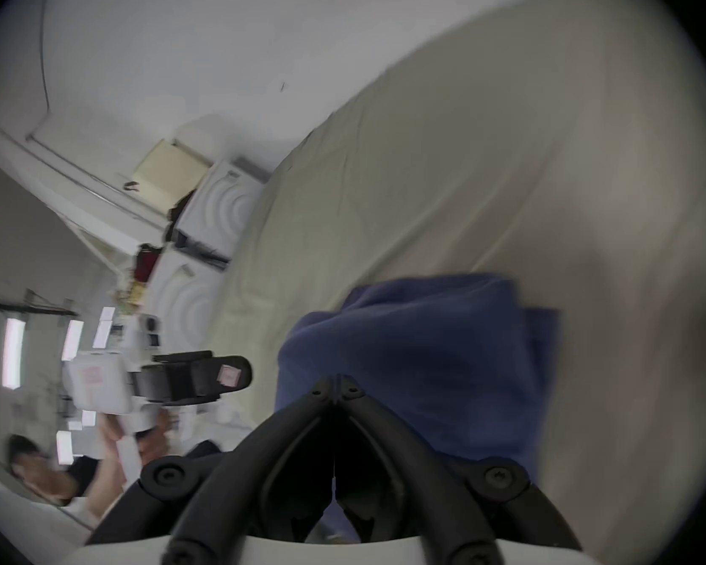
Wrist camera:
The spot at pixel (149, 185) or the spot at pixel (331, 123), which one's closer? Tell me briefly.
That would be the spot at pixel (331, 123).

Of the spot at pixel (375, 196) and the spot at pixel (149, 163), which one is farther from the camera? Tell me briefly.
I think the spot at pixel (149, 163).

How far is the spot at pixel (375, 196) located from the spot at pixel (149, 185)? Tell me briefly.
Close to 156.1 centimetres.

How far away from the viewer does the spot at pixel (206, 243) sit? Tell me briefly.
The depth is 108.2 centimetres.

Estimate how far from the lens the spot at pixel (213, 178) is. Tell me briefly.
The depth is 114.6 centimetres.

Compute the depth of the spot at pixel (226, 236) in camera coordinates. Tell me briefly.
I'd estimate 116.2 centimetres.

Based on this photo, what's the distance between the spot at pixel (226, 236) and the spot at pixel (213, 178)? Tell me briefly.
That's roughly 37.4 centimetres.

